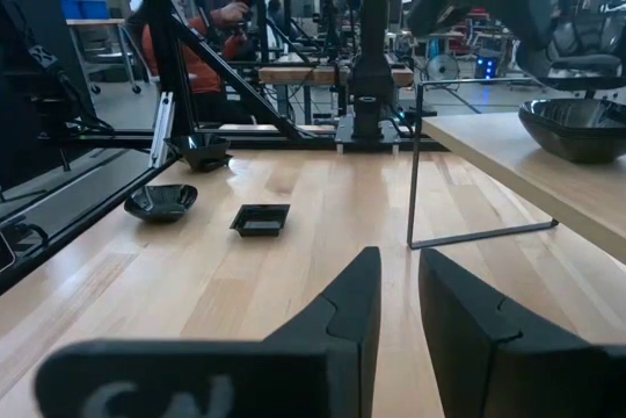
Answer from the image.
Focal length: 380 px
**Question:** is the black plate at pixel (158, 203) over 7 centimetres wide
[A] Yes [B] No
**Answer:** A

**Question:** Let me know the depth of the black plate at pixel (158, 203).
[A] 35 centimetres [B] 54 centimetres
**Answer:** B

